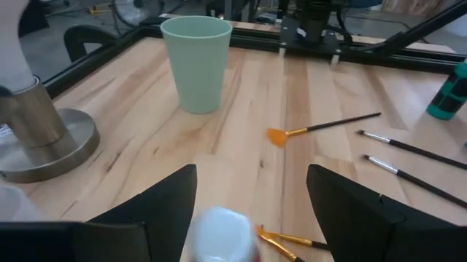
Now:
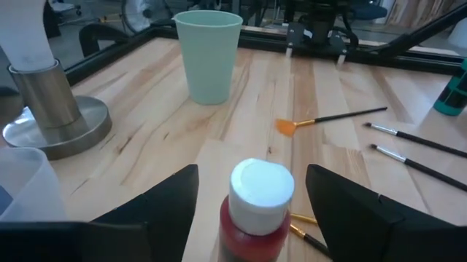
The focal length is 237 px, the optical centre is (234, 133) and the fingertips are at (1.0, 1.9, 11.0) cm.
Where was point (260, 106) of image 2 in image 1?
[252, 114]
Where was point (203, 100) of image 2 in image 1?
[193, 109]
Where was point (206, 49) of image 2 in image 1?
[194, 61]
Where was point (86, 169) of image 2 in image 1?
[74, 190]
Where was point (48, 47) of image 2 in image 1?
[26, 64]
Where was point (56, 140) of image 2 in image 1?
[42, 161]
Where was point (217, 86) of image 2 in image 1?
[207, 95]
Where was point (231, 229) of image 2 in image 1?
out of view
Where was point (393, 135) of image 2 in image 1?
[386, 143]
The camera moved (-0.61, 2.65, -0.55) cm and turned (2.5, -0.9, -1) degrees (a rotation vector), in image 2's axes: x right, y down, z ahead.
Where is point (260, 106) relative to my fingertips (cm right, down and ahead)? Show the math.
Same point in image 1: (252, 114)
Lens distortion: small
Without the rotation = (252, 114) rotated by (-2.5, 0.9, 1) degrees = (256, 125)
Parallax in y = 125 - 106 = 19 px
Pixels from centre = 125 - 133 = -8 px
Depth = (focal length × move down - pixels from centre × move ahead) / parallax = (237 × 2.65 - (-8) × (-0.55)) / 19 = (628.05 - 4.4) / 19 = 623.65 / 19 = 32.8 cm
Right of the camera = (x - centre x) × depth / focal length = (260 - 234) × 32.8 / 237 = 3.6 cm
Down from the camera = (y - centre y) × depth / focal length = (106 - 133) × 32.8 / 237 = -3.7 cm
From the fingertips = (right, down, depth) - fingertips = (3.6, -3.7, 32.8) - (1.0, 1.9, 11.0) = (2.6, -5.6, 21.8) cm
Between the fingers? no
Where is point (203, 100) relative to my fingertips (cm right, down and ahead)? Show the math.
Same point in image 1: (193, 109)
Lens distortion: small
Without the rotation = (193, 109) rotated by (-2.5, 0.9, 1) degrees = (197, 119)
Parallax in y = 119 - 100 = 19 px
Pixels from centre = 119 - 133 = -14 px
Depth = (focal length × move down - pixels from centre × move ahead) / parallax = (237 × 2.65 - (-14) × (-0.55)) / 19 = (628.05 - 7.7) / 19 = 620.35 / 19 = 32.6 cm
Right of the camera = (x - centre x) × depth / focal length = (203 - 234) × 32.6 / 237 = -4.3 cm
Down from the camera = (y - centre y) × depth / focal length = (100 - 133) × 32.6 / 237 = -4.5 cm
From the fingertips = (right, down, depth) - fingertips = (-4.3, -4.5, 32.6) - (1.0, 1.9, 11.0) = (-5.3, -6.4, 21.6) cm
Between the fingers? no
